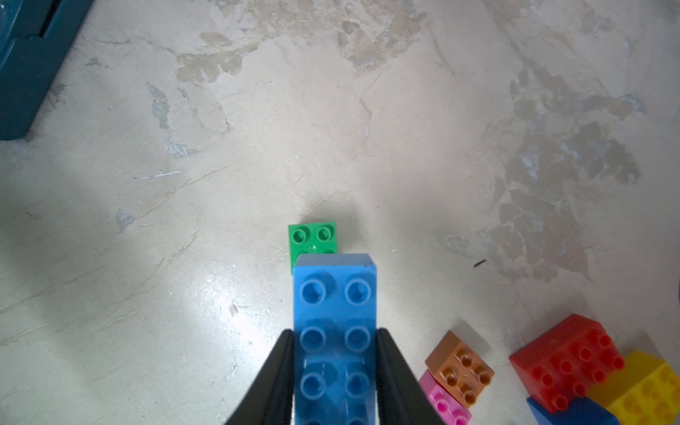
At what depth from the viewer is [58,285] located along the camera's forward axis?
19.5cm

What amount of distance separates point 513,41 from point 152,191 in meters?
0.336

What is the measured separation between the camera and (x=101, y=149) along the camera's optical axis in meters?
0.204

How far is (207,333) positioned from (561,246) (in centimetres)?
29.7

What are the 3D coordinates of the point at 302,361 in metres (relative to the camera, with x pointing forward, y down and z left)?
(0.089, 0.053, 0.012)

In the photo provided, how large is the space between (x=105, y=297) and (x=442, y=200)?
287 millimetres

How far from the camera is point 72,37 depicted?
0.681ft

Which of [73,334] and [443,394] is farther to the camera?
[73,334]

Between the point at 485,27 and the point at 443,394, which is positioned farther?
the point at 485,27

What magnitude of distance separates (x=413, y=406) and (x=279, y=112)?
20.3cm

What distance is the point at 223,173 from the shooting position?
202 millimetres

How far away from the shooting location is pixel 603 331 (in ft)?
0.571

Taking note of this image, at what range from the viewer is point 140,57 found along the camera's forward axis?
0.688ft

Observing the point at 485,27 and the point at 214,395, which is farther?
the point at 485,27

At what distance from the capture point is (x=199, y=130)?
205mm

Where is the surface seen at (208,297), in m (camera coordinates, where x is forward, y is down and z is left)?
(0.194, 0.066, 0.104)

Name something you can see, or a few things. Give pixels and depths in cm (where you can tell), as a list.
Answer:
- yellow brick [647, 390]
- dark blue brick [566, 413]
- long light blue brick [335, 294]: 9.1 cm
- red brick [566, 361]: 16.9 cm
- orange brick [460, 367]: 17.1 cm
- pink brick [441, 403]: 17.0 cm

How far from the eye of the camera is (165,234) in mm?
198
